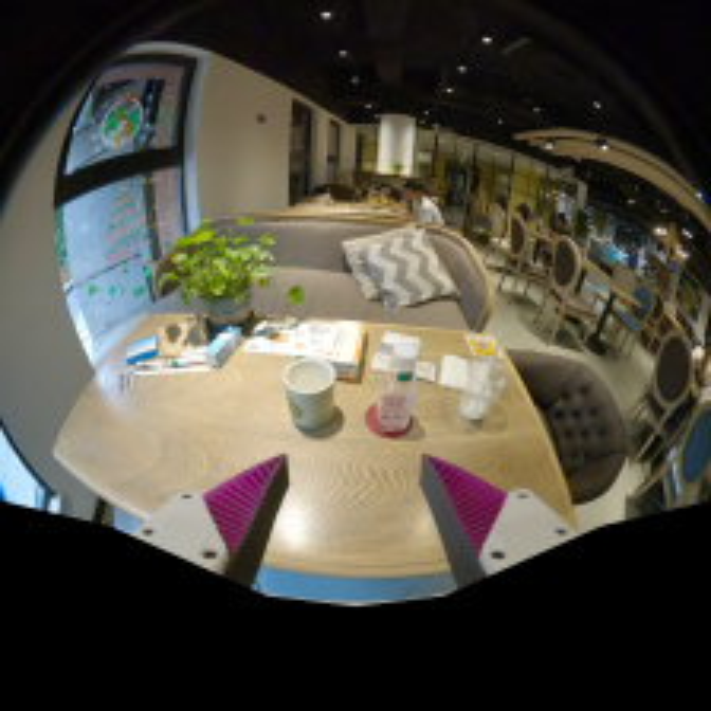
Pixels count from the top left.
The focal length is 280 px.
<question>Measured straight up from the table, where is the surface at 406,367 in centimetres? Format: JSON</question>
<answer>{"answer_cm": 14.1}</answer>
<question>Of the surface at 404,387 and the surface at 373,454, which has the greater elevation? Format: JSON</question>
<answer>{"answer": "surface at 404,387"}</answer>
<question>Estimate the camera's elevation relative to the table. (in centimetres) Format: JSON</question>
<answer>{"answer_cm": 40.8}</answer>
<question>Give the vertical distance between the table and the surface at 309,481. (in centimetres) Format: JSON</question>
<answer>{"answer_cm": 0.0}</answer>
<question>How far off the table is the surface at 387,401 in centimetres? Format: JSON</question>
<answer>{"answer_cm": 7.7}</answer>
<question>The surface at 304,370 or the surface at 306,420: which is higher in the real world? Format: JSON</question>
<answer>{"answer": "surface at 304,370"}</answer>
